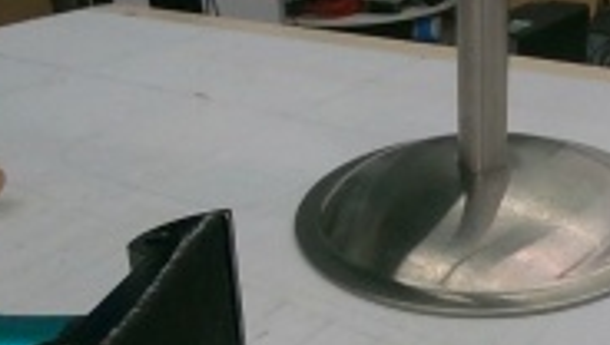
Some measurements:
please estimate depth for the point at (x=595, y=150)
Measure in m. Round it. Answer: I'd estimate 0.30 m.
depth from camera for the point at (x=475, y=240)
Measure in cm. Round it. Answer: It's about 24 cm away.
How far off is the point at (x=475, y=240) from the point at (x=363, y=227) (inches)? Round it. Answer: About 2 in apart.
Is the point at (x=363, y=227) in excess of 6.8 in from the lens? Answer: yes
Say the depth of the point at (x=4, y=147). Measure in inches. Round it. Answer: The camera is 16 in from the point at (x=4, y=147).
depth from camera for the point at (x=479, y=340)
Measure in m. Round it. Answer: The depth is 0.20 m.
